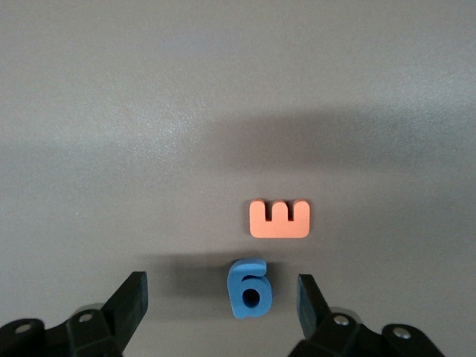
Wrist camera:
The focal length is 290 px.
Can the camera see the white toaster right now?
no
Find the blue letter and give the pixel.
x=248, y=288
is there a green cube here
no
